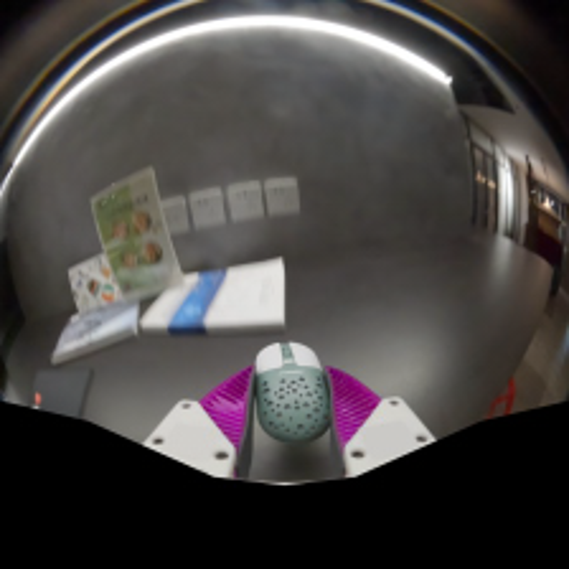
(1) which of the spot at pixel (110, 328) and the spot at pixel (290, 212) does the camera see from farther away
Solution: The spot at pixel (290, 212)
(2) Work out how far the spot at pixel (247, 318) is from the camera's viewpoint. Answer in centimetres.
Solution: Approx. 37.6 centimeters
(3) Is the spot at pixel (156, 392) at a shallower depth than the spot at pixel (181, 283)? (yes/no)
Solution: Yes
(4) Estimate the camera's range to the spot at pixel (280, 156). Answer in centimetres.
Solution: Approx. 52.7 centimeters
(5) What's the depth of the spot at pixel (151, 130) in this frame, in centimetres?
Solution: Approx. 40.0 centimeters
(6) Tell me how far it is between the spot at pixel (280, 156) and the spot at pixel (110, 328). Answer in centimetres.
Solution: Approx. 60.8 centimeters
